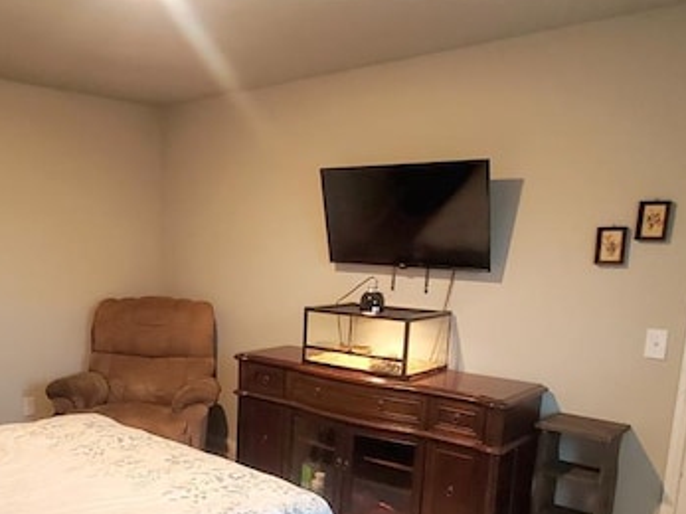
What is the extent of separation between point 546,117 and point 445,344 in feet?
3.95

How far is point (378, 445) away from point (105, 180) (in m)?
2.69

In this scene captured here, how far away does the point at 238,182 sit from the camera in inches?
162

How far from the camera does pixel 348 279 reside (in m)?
3.60

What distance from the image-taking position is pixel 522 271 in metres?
3.02

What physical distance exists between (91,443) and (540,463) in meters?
1.96

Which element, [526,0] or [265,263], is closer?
[526,0]

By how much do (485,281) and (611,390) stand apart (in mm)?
763

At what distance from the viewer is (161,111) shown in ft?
15.0

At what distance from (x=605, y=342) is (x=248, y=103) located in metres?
2.59

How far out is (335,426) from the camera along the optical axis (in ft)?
10.0

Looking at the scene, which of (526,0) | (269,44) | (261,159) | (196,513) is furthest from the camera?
(261,159)

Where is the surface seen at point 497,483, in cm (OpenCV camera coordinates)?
(66, 98, 261)

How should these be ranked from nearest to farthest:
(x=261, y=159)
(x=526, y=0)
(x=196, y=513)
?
1. (x=196, y=513)
2. (x=526, y=0)
3. (x=261, y=159)

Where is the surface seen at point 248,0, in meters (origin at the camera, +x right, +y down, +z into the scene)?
(-0.39, -1.02, 2.54)

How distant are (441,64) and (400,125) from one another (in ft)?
1.19

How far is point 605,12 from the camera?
2735 millimetres

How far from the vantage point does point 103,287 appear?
427 centimetres

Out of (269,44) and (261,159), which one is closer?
(269,44)

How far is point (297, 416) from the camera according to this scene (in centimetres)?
320

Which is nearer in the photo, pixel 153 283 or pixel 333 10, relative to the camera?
pixel 333 10

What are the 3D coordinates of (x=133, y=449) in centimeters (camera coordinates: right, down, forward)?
(-82, 76, 227)

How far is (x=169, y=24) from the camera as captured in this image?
2801 mm
